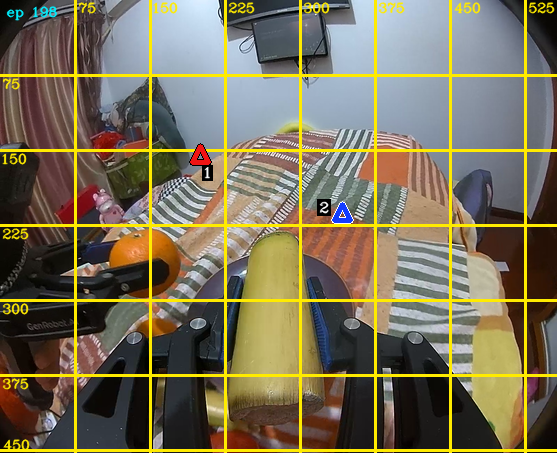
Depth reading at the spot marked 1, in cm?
151.8 cm
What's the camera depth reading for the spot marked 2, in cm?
35.1 cm
